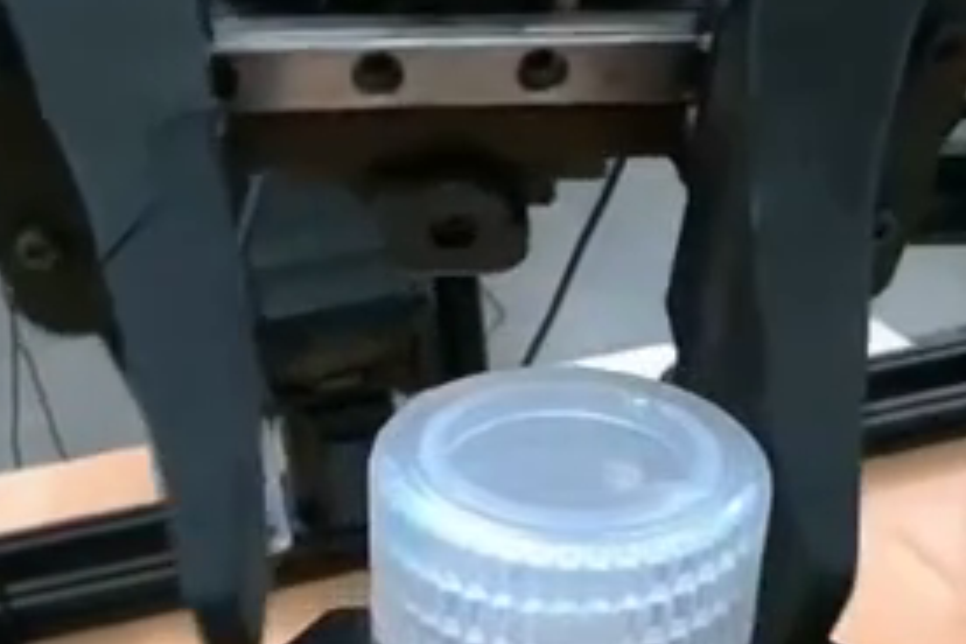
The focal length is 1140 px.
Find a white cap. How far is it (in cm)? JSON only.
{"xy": [568, 484], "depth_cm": 8.8}
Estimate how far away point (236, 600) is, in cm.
8.5
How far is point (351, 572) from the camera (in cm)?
53.2
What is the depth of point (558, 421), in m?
0.097
